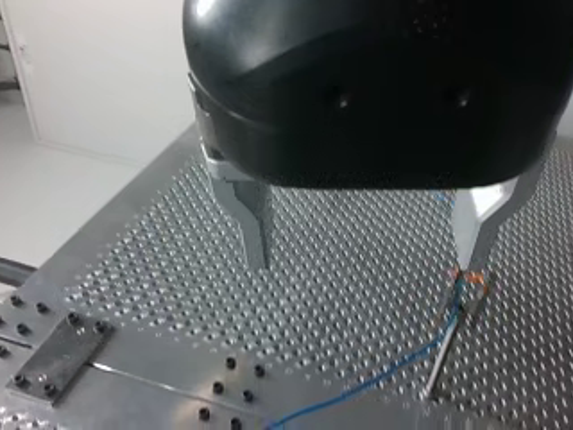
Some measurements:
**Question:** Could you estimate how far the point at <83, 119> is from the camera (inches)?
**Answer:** The depth is 76.6 inches.

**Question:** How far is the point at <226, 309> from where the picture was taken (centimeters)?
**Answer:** About 60.2 centimeters.

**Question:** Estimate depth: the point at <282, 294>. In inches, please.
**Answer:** 24.5 inches.

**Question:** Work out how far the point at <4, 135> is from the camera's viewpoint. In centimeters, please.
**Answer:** 214.7 centimeters, roughly.

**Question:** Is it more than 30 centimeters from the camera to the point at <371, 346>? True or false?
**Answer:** True

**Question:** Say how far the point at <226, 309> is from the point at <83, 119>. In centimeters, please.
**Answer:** approx 154.6 centimeters

